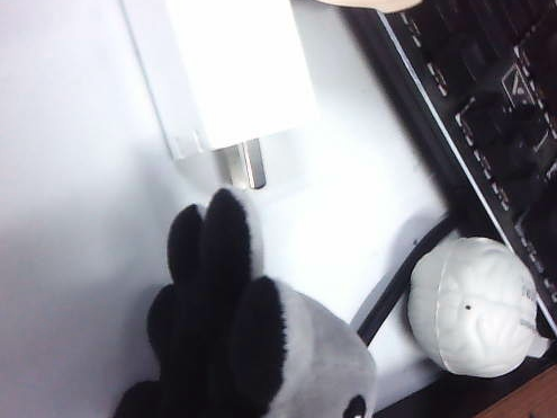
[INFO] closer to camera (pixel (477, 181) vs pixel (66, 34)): pixel (66, 34)
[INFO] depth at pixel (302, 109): 163 millimeters
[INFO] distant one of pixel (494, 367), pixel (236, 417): pixel (494, 367)
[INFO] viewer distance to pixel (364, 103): 228 millimeters
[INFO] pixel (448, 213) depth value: 261 millimeters
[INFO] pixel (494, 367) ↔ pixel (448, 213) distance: 83 millimeters
